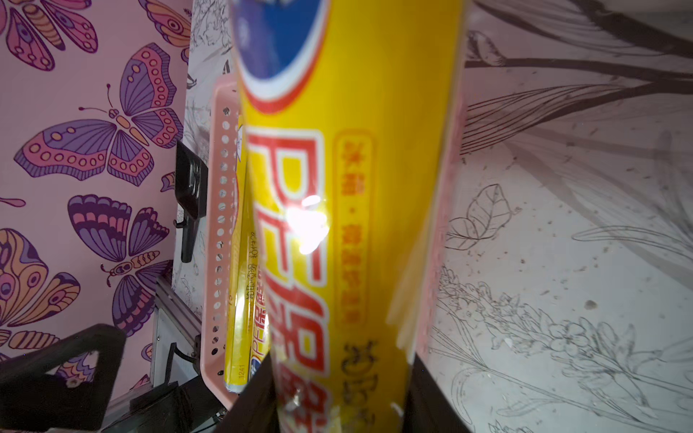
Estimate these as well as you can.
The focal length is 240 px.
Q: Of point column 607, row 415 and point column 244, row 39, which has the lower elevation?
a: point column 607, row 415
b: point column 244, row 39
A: a
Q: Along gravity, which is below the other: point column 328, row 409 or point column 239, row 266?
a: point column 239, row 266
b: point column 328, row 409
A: a
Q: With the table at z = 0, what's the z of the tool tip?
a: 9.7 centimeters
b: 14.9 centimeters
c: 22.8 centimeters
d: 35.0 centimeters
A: b
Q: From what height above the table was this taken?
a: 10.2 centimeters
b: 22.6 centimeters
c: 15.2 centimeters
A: b
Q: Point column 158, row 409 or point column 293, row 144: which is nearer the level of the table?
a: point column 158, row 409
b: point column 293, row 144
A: a
